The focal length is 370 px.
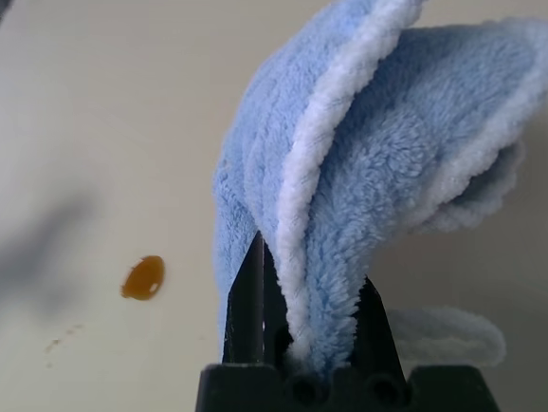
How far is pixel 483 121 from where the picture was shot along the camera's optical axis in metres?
0.082

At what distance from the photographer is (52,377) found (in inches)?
12.02

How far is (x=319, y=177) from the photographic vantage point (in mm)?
85

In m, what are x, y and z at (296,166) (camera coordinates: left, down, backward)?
(-0.005, -0.009, -0.082)

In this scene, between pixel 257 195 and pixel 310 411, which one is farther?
pixel 257 195

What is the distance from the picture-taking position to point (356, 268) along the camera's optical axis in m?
0.083

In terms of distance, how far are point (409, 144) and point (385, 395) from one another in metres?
0.051

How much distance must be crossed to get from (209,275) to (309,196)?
0.652ft

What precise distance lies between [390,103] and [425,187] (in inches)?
0.80

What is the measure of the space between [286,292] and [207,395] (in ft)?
0.092

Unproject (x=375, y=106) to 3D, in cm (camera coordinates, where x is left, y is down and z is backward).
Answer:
(-2.3, -2.2, -8.4)

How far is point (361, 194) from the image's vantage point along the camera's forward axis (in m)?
0.083

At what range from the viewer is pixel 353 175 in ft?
0.273

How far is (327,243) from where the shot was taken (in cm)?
8.3

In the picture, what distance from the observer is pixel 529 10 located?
0.213m

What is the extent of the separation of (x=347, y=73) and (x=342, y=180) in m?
0.023

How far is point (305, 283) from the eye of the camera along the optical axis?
3.32 inches

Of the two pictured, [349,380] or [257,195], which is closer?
[349,380]

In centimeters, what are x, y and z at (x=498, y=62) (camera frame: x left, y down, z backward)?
(-4.9, -3.1, -8.1)

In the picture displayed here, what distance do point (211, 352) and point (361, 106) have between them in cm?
20.8
